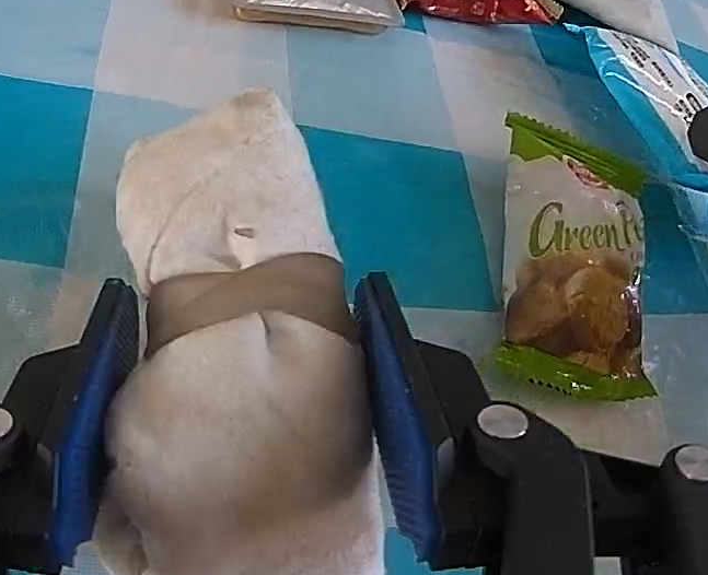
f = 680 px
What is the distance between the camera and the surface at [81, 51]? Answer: About 0.169m.
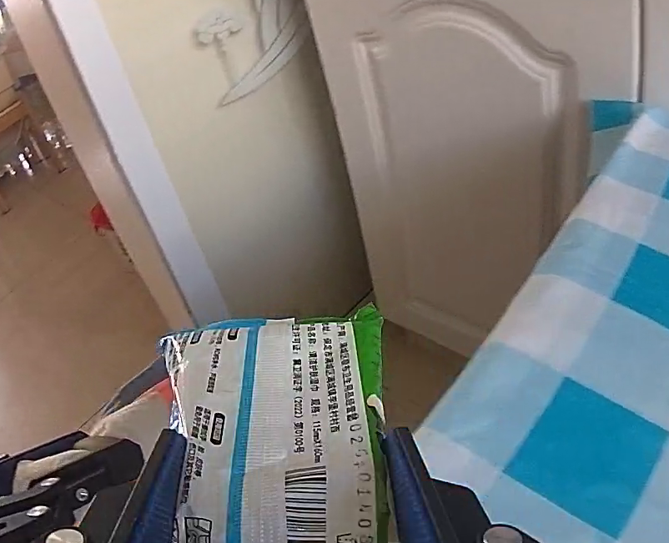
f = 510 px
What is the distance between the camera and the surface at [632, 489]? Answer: About 0.164m.
